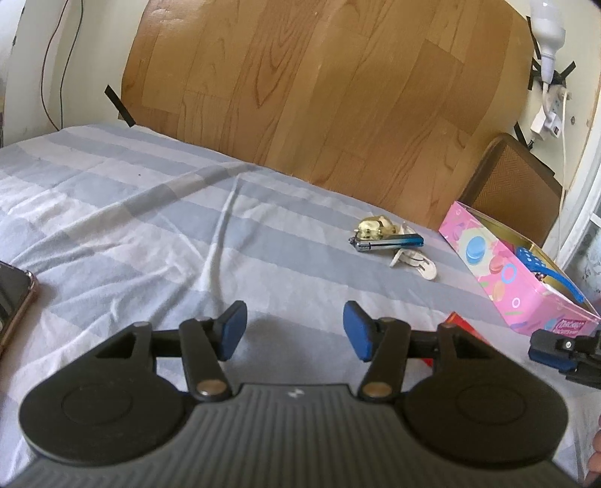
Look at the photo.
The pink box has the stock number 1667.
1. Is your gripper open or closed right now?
It is open.
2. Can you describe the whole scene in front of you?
I am looking across a bed covered with a grey and white striped sheet, with a wood-patterned headboard behind it. A few small items lie on the sheet, and an open pink box stands towards the right. My black gripper is in the foreground, and part of another black device and some fingers show at the right edge.
3. Where along the depth axis is the gold trinket @ <373, 228>, counting from the camera?
Depth: 0.319 metres.
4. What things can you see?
I can see a striped sheet, a wood-patterned headboard, an open pink box, a gold-coloured item, a blue and silver item, a white item, a red item, part of a phone, a white bulb and some wires.
5. I'd like the distance from the camera to the point at <243, 131>.
The point at <243, 131> sits about 0.454 metres away.
6. depth of the striped bed sheet @ <150, 225>
I'd estimate 0.217 metres.
7. Measure how far the open pink biscuit tin @ <499, 270> and the wood-pattern board @ <319, 86> are from each other.
I get 0.398 metres.
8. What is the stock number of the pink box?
The pink box's stock number is 1667.
